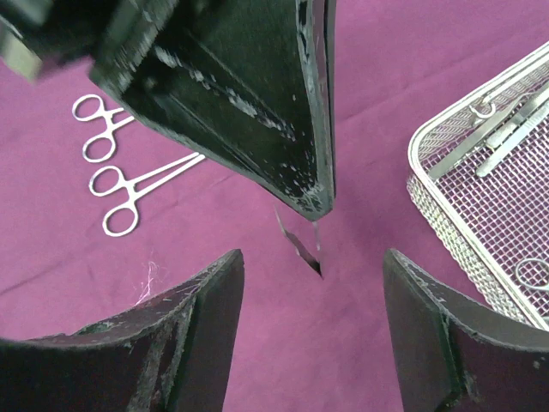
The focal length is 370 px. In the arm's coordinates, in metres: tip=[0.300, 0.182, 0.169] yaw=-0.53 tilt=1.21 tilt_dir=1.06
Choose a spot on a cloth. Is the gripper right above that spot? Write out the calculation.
Cloth: at (51, 275)
Going straight down, the gripper lands at: (323, 299)
Gap right in the picture ~ -0.230 m
Gap up in the picture ~ 0.019 m
Picture right, in the arm's axes = (cos(yaw), sin(yaw)) = (cos(-0.53), sin(-0.53)) = (0.863, -0.506)
Picture up, in the arm's axes = (-sin(yaw), cos(yaw)) = (0.506, 0.863)
Move = gap right * picture right + gap up * picture up = -0.230 * (0.863, -0.506) + 0.019 * (0.506, 0.863) = (-0.189, 0.133) m
Target = tip + move = (0.300, 0.182) + (-0.189, 0.133) = (0.111, 0.315) m
Distance to move = sqrt((-0.189)**2 + 0.133**2) = 0.231 m
Lined up (within 0.02 m)? 0.231 >= 0.02, so no
